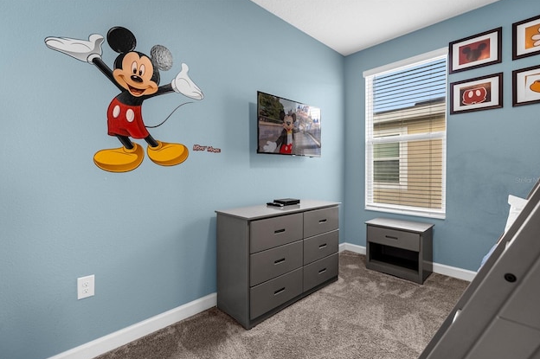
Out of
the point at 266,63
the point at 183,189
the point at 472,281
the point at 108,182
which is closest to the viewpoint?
the point at 472,281

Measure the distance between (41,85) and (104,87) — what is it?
294mm

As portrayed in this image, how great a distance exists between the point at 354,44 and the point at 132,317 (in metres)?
3.57

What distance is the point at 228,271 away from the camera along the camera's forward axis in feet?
6.37

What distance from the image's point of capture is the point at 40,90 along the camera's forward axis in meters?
1.35

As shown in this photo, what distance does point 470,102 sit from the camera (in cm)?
250

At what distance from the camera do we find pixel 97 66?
1.52 m

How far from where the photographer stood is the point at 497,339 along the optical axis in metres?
0.49

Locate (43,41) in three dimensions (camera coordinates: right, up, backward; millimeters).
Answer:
(-1213, 741, -1357)

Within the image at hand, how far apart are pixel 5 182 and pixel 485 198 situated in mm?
3589

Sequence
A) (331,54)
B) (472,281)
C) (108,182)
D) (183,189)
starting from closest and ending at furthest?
(472,281)
(108,182)
(183,189)
(331,54)

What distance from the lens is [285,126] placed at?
2488mm

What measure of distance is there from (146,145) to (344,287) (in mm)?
2084

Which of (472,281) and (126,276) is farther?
(126,276)

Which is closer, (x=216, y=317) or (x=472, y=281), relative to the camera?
(x=472, y=281)

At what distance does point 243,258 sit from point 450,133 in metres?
2.45

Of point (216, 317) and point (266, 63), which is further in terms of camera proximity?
point (266, 63)

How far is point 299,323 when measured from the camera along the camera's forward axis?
5.96ft

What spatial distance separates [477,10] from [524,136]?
4.22 feet

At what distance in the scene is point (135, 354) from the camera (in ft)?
5.02

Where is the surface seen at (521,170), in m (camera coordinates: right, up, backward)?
(2.22, 0.07, -2.25)

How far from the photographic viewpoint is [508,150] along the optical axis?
232 cm

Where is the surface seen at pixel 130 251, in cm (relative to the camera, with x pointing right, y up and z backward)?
(-92, -47, -166)
